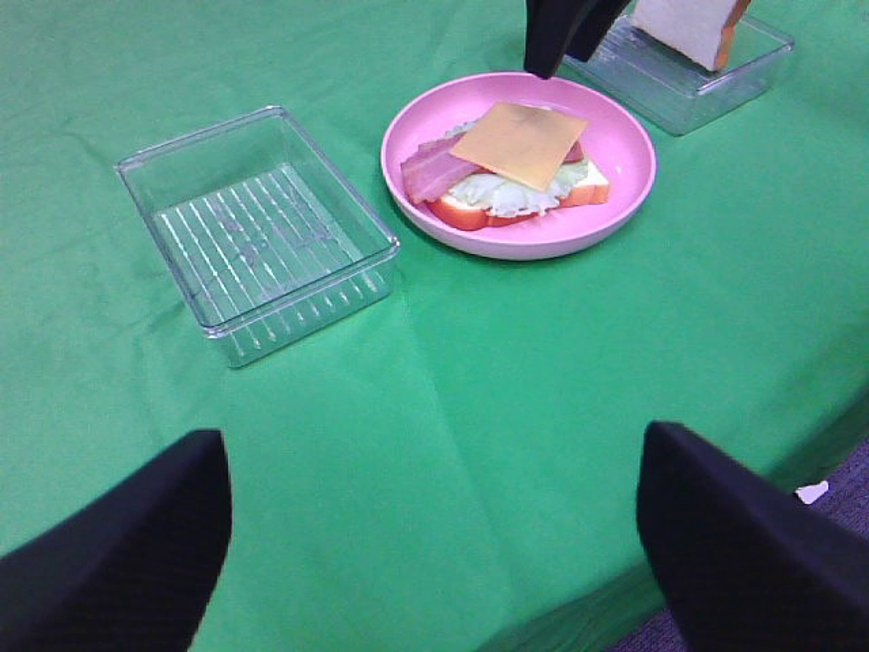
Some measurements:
What distance lies between the sandwich at (498, 170) and the tips of the gripper?
(a) 398 millimeters
(b) 83 millimeters
(c) 182 millimeters
a

